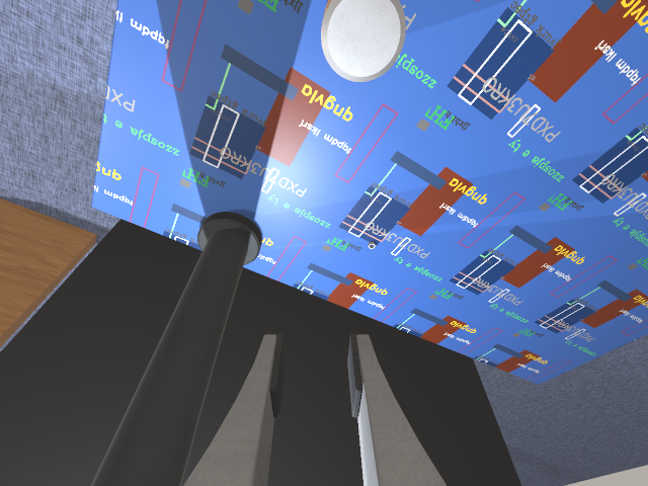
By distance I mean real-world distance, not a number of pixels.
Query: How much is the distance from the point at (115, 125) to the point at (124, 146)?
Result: About 1.0in.
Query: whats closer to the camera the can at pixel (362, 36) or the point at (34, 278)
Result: The can at pixel (362, 36).
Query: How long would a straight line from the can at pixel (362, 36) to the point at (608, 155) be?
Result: About 14.6in.
